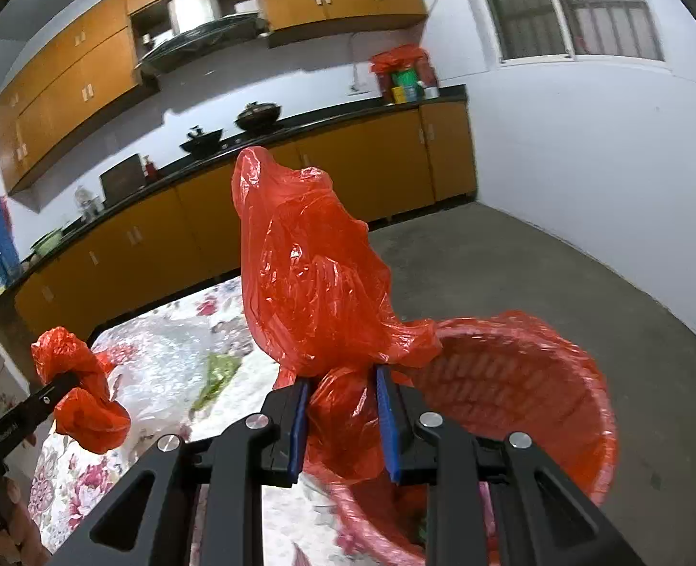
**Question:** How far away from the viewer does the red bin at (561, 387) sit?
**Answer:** approx. 24.6cm

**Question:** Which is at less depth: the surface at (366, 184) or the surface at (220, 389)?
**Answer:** the surface at (220, 389)

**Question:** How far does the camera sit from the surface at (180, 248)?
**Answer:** approx. 160.4cm

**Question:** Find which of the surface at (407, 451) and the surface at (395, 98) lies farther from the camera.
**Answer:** the surface at (395, 98)

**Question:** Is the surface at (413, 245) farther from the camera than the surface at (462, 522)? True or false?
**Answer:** true

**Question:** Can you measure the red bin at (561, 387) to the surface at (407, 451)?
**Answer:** approx. 28.9cm

